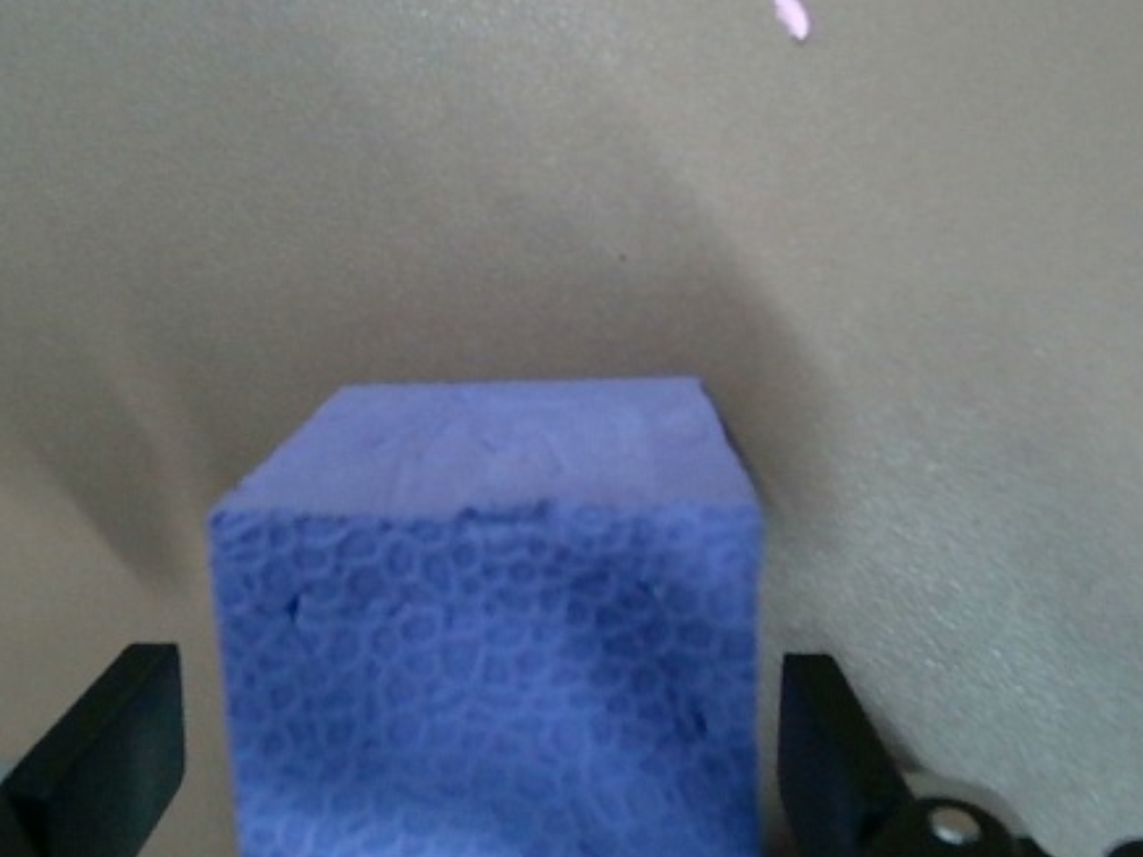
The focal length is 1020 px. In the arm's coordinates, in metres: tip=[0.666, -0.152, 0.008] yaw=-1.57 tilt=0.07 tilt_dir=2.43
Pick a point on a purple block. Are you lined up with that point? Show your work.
Purple block: pixel (487, 676)
Going straight down, the gripper lands at: (482, 704)
Error right in the image ≈ 0.006 m
Error up in the image ≈ 0.031 m
Image right, in the arm's axes = (cos(yaw), sin(yaw)) = (cos(-1.57), sin(-1.57)) = (0.001, -1.000)
Image up, in the arm's axes = (-sin(yaw), cos(yaw)) = (1.000, 0.001)
Move = error right * image right + error up * image up = 0.006 * (0.001, -1.000) + 0.031 * (1.000, 0.001) = (0.031, -0.006) m
Target = tip + move = (0.666, -0.152) + (0.031, -0.006) = (0.697, -0.158) m
Distance to move = sqrt(0.031^2 + (-0.006)^2) = 0.032 m
Lined up (within 0.02 m)? 0.032 >= 0.02, so no
